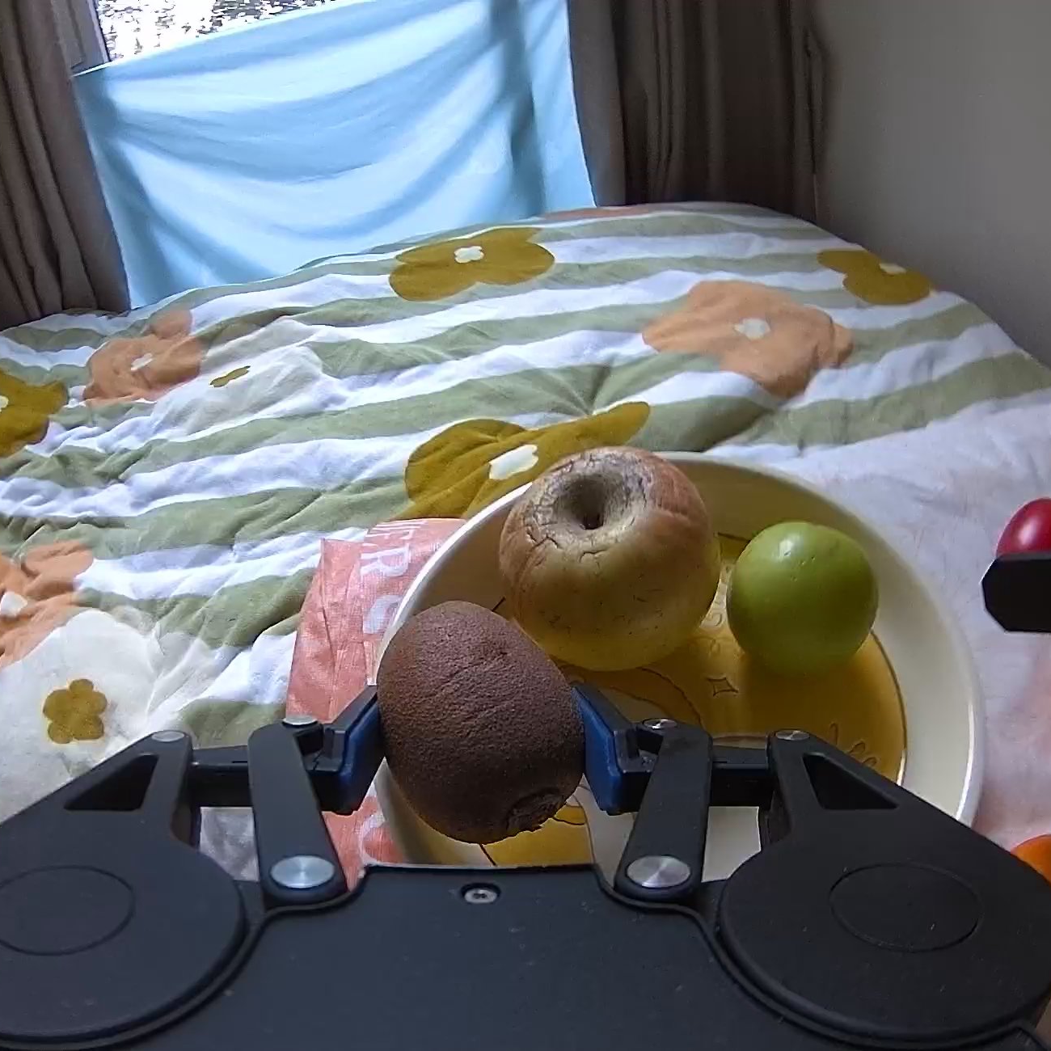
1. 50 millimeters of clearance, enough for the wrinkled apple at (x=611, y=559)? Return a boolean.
False
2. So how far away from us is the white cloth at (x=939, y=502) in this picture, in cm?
That's 23.3 centimeters.
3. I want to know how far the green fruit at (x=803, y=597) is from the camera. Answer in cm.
Its depth is about 16.3 centimeters.
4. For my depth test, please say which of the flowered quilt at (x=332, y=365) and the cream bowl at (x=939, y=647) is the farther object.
Probably the flowered quilt.
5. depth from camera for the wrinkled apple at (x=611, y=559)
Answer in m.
0.165 meters, roughly.
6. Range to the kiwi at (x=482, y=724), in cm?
Roughly 12.3 centimeters.
